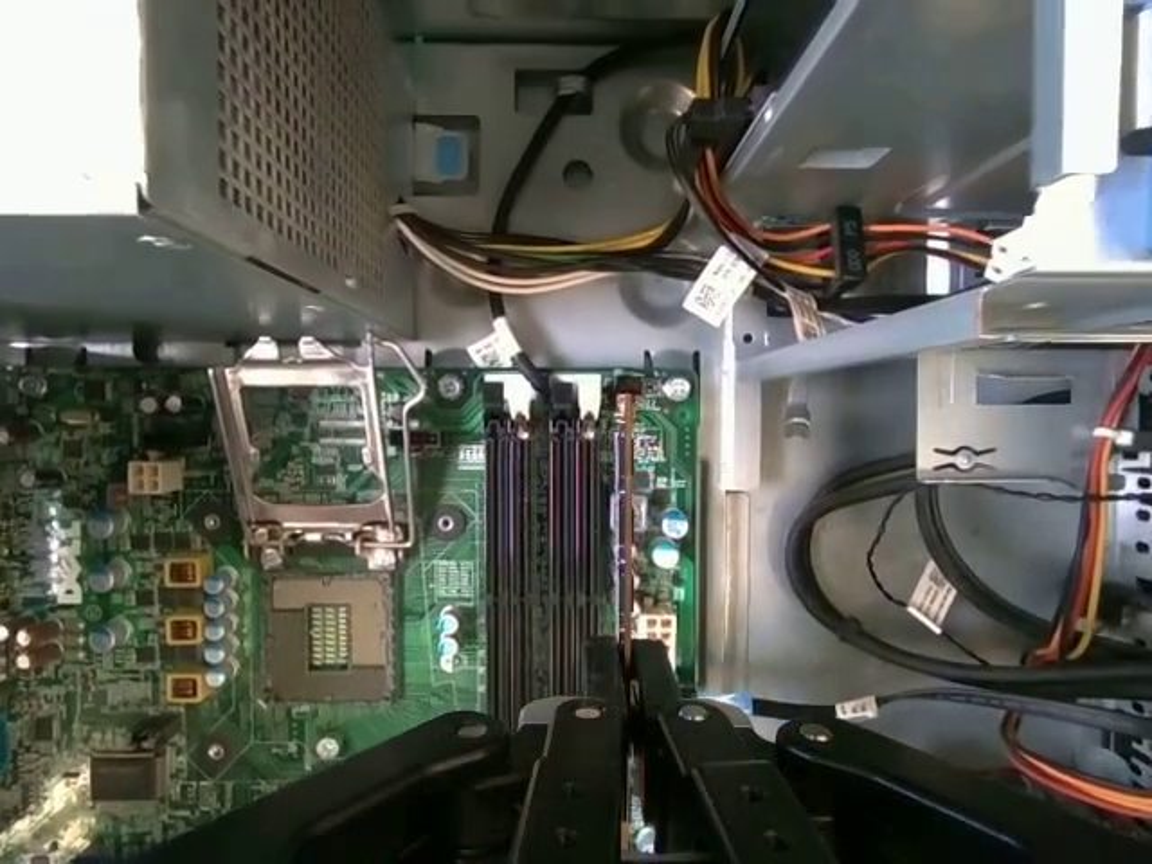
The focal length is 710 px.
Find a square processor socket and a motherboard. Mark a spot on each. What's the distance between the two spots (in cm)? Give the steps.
Square processor socket: pixel (330, 621), depth ≈ 22.6 cm
Motherboard: pixel (198, 657), depth ≈ 22.5 cm
Gap across the image ≈ 4.3 cm
Depth gap = 22.6 - 22.5 = 0.1 cm
Total distance = √(gap across the image² + depth gap²) = √(4.3² + 0.1²) = 4.3 cm
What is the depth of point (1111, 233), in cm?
8.3
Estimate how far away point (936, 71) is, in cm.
12.5
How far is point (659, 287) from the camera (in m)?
0.236
